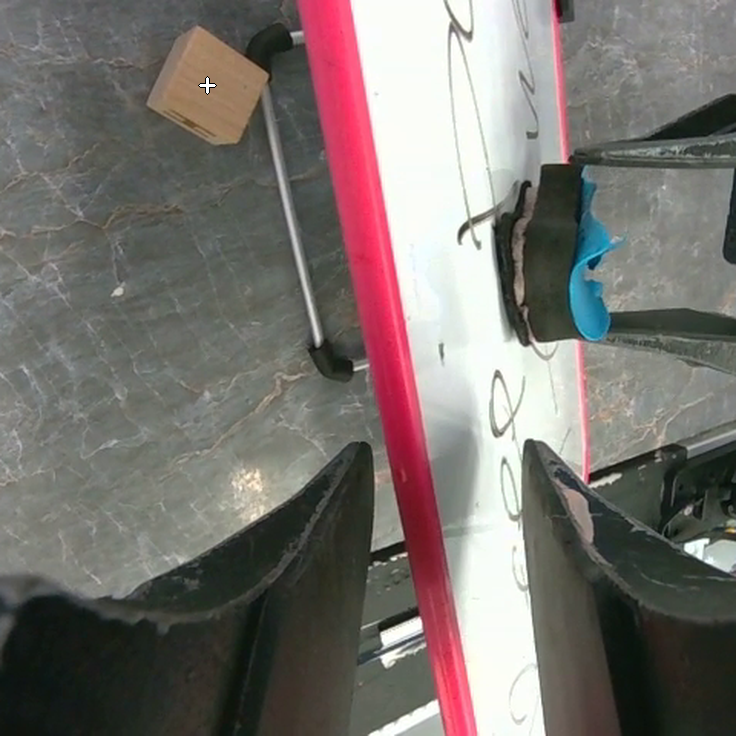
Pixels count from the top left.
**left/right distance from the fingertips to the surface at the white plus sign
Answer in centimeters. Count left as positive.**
8.7

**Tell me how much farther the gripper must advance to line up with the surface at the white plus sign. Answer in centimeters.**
15.4

